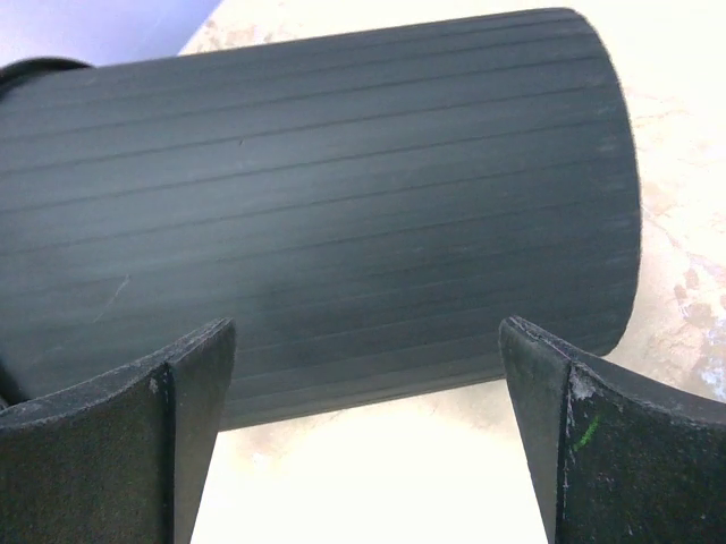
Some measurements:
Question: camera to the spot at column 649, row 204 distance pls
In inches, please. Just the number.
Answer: 12.6

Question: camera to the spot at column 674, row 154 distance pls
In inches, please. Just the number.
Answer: 12.6

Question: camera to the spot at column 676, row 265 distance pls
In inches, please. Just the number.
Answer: 12.2

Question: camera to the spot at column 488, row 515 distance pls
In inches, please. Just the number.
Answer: 12.6

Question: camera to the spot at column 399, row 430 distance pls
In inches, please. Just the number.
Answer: 13.5

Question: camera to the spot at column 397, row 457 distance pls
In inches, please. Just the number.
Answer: 13.4

